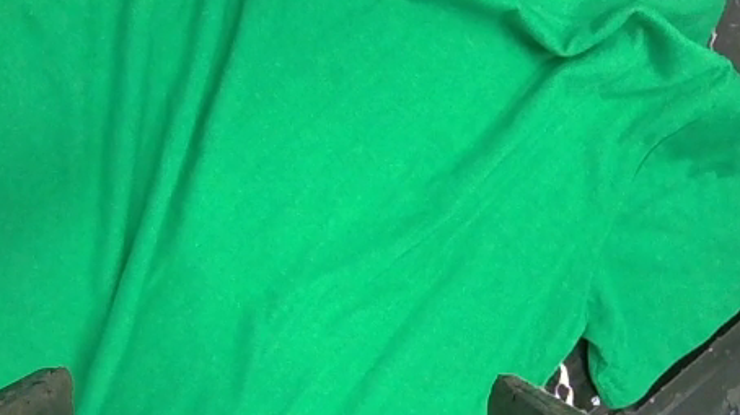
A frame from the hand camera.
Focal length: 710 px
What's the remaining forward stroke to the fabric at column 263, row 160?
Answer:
0.180 m or so.
